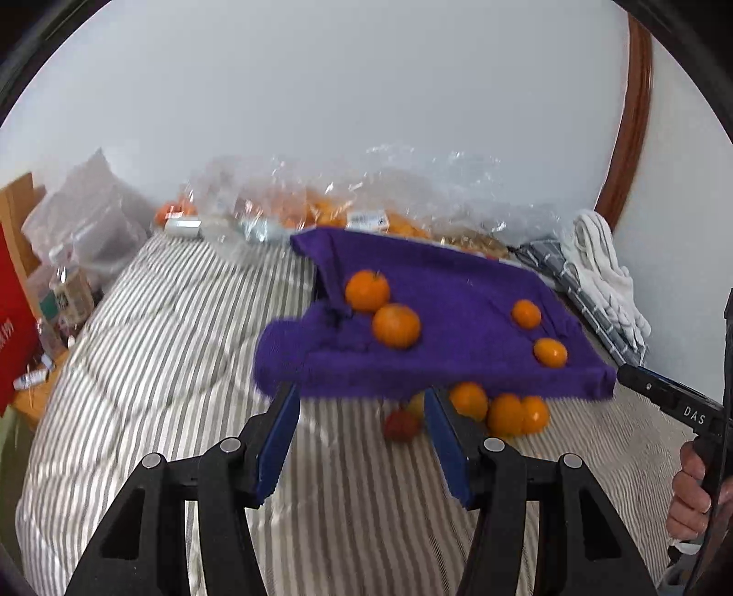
The camera sees the loose oranges at (506, 413) at a depth of 19 centimetres.
The distance from the camera to the reddish fruit at (402, 425) is 17 centimetres.
The distance from the camera to pixel (301, 101) is 34 centimetres.
Seen from the camera, pixel (502, 267) lies further off than pixel (502, 349) by about 10 centimetres.
Given pixel (298, 361) and the purple towel at (440, 294), the farther one from the lens is the purple towel at (440, 294).
